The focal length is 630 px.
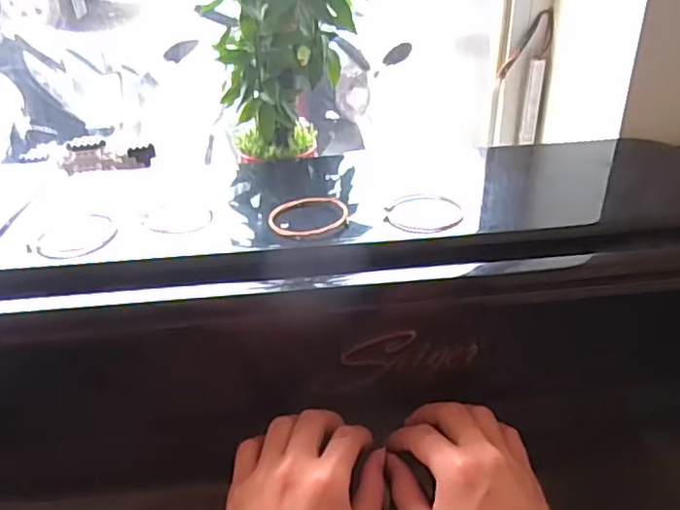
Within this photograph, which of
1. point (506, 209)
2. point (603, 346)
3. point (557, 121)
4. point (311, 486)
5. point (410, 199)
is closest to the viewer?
point (311, 486)

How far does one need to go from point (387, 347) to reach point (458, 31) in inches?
56.94

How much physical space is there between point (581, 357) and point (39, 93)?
1.290 metres

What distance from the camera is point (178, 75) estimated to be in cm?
183.4

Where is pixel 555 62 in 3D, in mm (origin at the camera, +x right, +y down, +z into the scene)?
(267, -237, 776)

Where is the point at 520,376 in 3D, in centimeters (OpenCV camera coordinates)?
(37.7, 25.2, 130.9)

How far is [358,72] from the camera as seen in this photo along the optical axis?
1446 mm

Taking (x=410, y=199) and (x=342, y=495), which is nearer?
(x=342, y=495)

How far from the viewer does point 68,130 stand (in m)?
1.453

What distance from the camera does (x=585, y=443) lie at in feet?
4.090

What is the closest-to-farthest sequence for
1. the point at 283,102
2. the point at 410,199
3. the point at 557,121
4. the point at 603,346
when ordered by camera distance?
the point at 410,199 → the point at 283,102 → the point at 557,121 → the point at 603,346

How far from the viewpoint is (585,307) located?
1.229 metres

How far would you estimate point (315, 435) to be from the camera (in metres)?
0.404

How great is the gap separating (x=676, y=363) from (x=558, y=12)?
70.3cm

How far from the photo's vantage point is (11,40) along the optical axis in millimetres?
1340

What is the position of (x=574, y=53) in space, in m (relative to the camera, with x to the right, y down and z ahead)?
(0.280, -0.241, 0.752)

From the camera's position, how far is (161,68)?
181.0 centimetres

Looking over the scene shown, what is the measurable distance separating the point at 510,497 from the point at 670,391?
0.933 m

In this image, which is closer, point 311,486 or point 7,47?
point 311,486

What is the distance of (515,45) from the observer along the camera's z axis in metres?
0.790

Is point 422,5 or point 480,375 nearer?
point 480,375

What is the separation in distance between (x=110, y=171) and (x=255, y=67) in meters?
0.192

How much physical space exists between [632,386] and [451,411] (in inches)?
36.05
